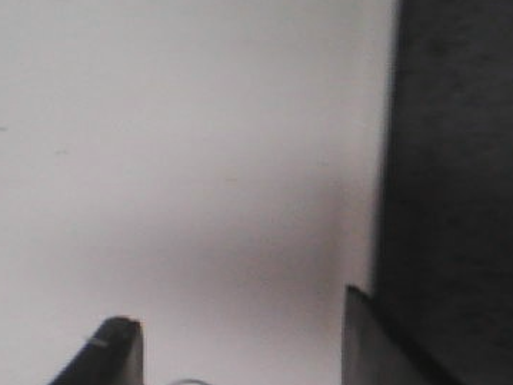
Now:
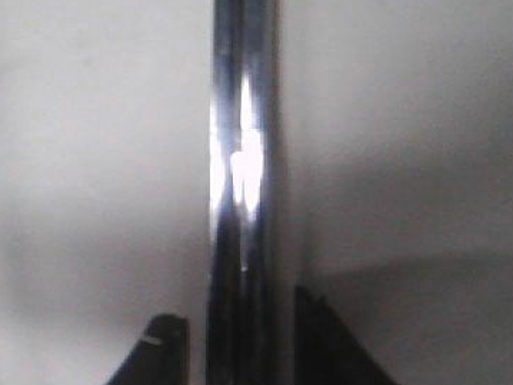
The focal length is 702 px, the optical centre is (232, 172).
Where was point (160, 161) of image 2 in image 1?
[28, 252]
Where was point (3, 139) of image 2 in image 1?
out of view
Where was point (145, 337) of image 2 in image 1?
on the gripper
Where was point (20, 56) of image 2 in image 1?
out of view
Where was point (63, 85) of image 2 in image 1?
out of view
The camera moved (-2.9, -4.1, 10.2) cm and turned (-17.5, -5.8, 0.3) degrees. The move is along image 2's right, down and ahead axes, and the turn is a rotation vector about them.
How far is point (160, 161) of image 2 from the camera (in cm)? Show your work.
In image 1: (28, 252)
Lens distortion: small
With the camera's turn undone = (28, 252) rotated by (17.5, 5.8, -0.3) degrees = (102, 37)
Shift in y = 37 − 161 = -124 px
Pixels from centre = 37 − 172 = -135 px
Depth = (focal length × move down − pixels from centre × move ahead) / shift = (702 × (-4.1) − (-135) × 10.2) / (-124) = (-2878.2 − (-1377)) / (-124) = -1501.2 / (-124) = 12.1 cm
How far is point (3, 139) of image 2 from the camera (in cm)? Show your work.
In image 1: out of view, so can't triangulate
Depth by eye ≈ 12.6 cm
